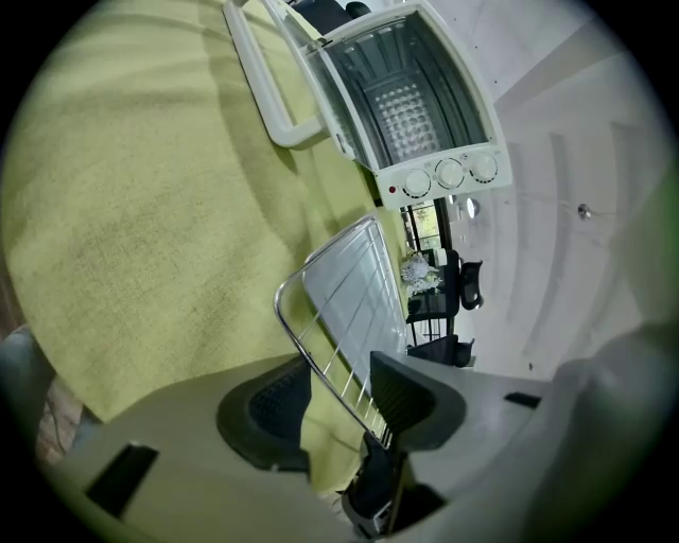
<question>Depth check: which is nearer the camera, the surface at (348, 336) or the surface at (244, 202)?
A. the surface at (244, 202)
B. the surface at (348, 336)</question>
<answer>A</answer>
<question>Distance from the surface at (382, 272) to the surface at (259, 151)?
A. 46.8cm
B. 25.8cm
C. 84.9cm</question>
<answer>B</answer>
<question>Estimate the distance from the camera to the surface at (352, 302).
A. 41.2cm
B. 18.8cm</question>
<answer>B</answer>
